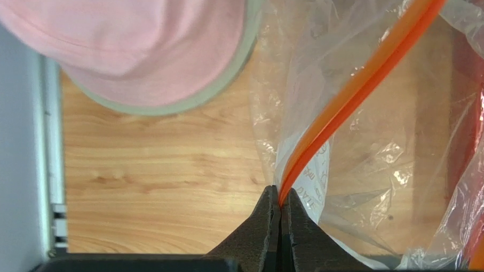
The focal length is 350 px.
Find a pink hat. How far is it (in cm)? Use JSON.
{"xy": [134, 17], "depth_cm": 25.4}
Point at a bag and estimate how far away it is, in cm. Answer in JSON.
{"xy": [386, 130], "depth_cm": 39.6}
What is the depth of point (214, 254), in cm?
7.5
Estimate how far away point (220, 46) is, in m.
0.34
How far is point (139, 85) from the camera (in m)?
0.33
